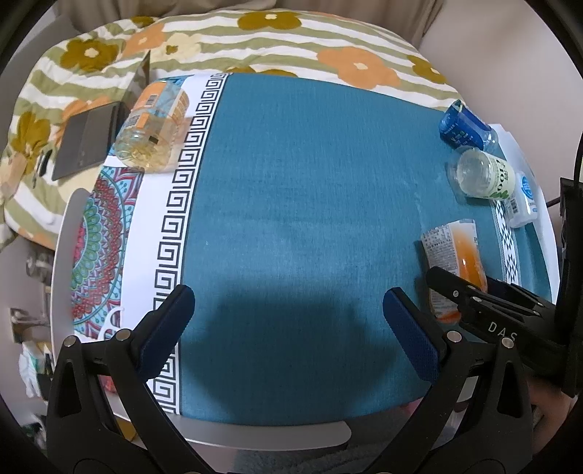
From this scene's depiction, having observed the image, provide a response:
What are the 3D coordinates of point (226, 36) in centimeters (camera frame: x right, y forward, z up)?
(-23.5, 59.2, 69.4)

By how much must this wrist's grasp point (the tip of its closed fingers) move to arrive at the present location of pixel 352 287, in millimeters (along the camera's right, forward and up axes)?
(53, 50, -19)

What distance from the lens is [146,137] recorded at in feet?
0.491

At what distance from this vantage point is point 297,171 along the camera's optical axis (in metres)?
0.211

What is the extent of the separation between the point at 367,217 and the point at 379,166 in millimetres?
65

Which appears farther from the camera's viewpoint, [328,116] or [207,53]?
[207,53]

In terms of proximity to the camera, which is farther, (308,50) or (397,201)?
(308,50)

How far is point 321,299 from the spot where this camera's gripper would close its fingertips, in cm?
5.7

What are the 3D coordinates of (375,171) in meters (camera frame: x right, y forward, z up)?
(0.090, 0.223, 0.056)

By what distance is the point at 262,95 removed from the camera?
24.4 centimetres

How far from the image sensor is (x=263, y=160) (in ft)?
0.695

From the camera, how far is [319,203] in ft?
0.665

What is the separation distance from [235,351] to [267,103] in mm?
259

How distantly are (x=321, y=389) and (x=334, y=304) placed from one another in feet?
0.249

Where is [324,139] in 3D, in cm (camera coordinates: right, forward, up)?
(3.7, 22.9, 9.1)

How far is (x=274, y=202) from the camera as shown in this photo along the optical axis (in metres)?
0.199

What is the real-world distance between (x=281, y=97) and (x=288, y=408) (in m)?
0.324

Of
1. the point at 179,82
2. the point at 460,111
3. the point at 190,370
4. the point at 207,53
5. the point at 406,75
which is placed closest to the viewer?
the point at 190,370

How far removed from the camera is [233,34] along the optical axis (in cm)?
59.7

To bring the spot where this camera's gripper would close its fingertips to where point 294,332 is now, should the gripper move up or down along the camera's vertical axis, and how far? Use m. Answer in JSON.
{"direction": "down", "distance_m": 0.051}

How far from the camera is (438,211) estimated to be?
8.52 inches

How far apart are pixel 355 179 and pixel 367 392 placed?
20.4cm

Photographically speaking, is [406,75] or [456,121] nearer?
[456,121]

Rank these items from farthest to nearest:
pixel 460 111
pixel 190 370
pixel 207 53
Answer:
1. pixel 207 53
2. pixel 460 111
3. pixel 190 370

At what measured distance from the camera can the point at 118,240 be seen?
0.169 m

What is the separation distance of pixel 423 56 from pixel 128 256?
1569 mm

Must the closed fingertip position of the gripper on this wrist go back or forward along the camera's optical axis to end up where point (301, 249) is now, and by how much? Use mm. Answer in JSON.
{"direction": "forward", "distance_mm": 57}
